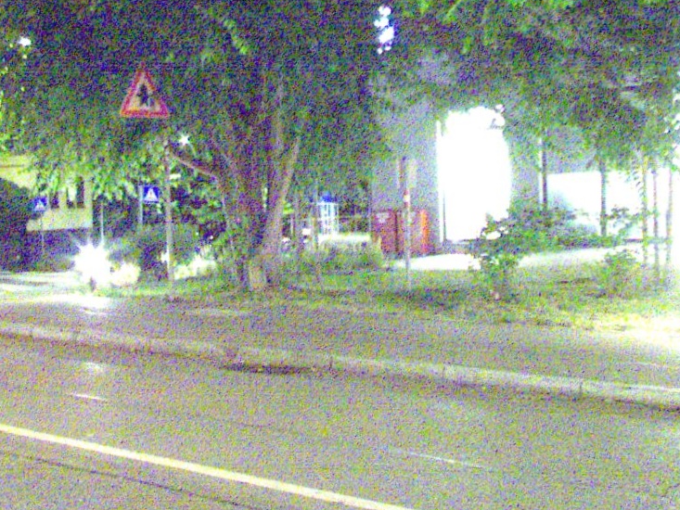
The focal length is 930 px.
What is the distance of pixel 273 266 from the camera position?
13.3 metres

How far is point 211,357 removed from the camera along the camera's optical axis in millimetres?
9123

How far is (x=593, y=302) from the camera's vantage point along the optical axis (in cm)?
1155

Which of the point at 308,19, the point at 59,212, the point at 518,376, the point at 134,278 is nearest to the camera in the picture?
the point at 518,376

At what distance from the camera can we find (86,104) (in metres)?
12.4

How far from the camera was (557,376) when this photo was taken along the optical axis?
7631 mm

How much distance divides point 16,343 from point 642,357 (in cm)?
649

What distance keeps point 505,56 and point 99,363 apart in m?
6.87

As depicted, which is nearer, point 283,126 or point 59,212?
point 283,126

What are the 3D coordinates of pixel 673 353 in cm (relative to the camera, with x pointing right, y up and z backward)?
(275, -80, -837)

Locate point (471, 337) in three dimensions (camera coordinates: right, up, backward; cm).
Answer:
(125, -78, -938)

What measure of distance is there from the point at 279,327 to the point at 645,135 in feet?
15.0

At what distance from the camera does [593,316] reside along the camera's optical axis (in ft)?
34.5

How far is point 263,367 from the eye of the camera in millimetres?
8737

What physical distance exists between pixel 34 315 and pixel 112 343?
2384mm

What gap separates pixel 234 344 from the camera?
9238 millimetres

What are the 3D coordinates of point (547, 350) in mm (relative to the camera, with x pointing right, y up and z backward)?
(1772, -812, -8537)

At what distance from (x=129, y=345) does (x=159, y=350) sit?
449 mm

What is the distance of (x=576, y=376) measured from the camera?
7.59m

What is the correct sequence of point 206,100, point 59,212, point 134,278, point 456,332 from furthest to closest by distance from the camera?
point 59,212, point 134,278, point 206,100, point 456,332

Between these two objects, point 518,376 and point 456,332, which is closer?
point 518,376

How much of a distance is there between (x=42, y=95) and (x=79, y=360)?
6.61 metres

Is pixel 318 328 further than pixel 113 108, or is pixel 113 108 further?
pixel 113 108
